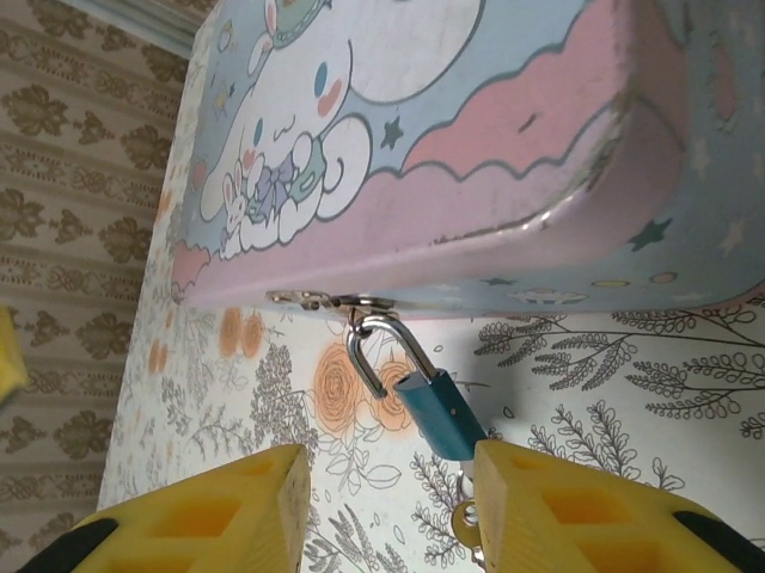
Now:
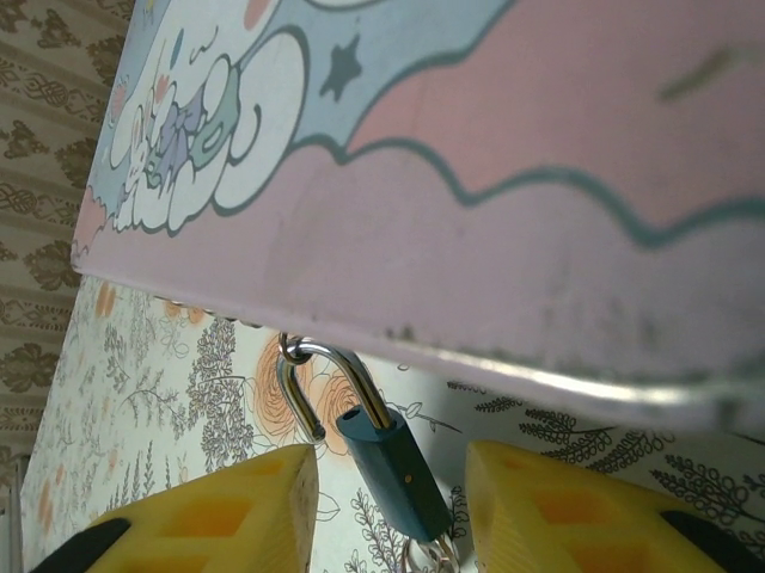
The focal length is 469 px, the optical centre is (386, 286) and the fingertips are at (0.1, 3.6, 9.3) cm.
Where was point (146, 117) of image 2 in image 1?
[237, 180]
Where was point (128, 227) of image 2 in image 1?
[238, 253]
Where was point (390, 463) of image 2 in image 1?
[439, 398]
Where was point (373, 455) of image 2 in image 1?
[425, 400]
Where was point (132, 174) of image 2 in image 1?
[232, 220]
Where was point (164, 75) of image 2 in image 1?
[249, 150]
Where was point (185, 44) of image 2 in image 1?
[266, 128]
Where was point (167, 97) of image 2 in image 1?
[257, 164]
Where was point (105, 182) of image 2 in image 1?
[200, 232]
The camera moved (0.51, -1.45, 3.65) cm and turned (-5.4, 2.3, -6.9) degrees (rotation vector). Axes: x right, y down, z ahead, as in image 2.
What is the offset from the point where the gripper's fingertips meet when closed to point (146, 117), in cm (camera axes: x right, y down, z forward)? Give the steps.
In image 1: (237, 180)
Lens distortion: small
Corrected for the turn = (237, 180) rotated by (5.4, -2.3, 6.9) degrees = (229, 111)
Disparity in x = 229 − 146 = 83 px
Pixels from centre = 229 − 386 = -157 px
Depth = (focal length × move right − pixels from centre × move ahead) ÷ disparity = (469 × 0.51 − (-157) × 3.65) ÷ 83 = (239.19 − (-573.05)) ÷ 83 = 812.24 ÷ 83 = 9.8 cm
Right of the camera = (x − centre x) × depth ÷ focal length = (146 − 386) × 9.8 ÷ 469 = -5.0 cm
Down from the camera = (y − centre y) × depth ÷ focal length = (117 − 286) × 9.8 ÷ 469 = -3.5 cm
From the fingertips = (right, down, depth) − fingertips = (-5.0, -3.5, 9.8) − (0.1, 3.6, 9.3) = (-5.1, -7.1, 0.5) cm
If I closed now, would that point be between the fingertips? no
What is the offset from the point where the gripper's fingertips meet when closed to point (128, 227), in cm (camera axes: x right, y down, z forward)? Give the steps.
In image 1: (238, 253)
Lens distortion: small
Corrected for the turn = (238, 253) rotated by (5.4, -2.3, 6.9) degrees = (223, 188)
Disparity in x = 223 − 128 = 95 px
Pixels from centre = 223 − 386 = -163 px
Depth = (focal length × move right − pixels from centre × move ahead) ÷ disparity = (469 × 0.51 − (-163) × 3.65) ÷ 95 = (239.19 − (-594.95)) ÷ 95 = 834.14 ÷ 95 = 8.8 cm
Right of the camera = (x − centre x) × depth ÷ focal length = (128 − 386) × 8.8 ÷ 469 = -4.8 cm
Down from the camera = (y − centre y) × depth ÷ focal length = (227 − 286) × 8.8 ÷ 469 = -1.1 cm
From the fingertips = (right, down, depth) − fingertips = (-4.8, -1.1, 8.8) − (0.1, 3.6, 9.3) = (-4.9, -4.7, -0.5) cm
If I closed now, would that point be between the fingertips? no
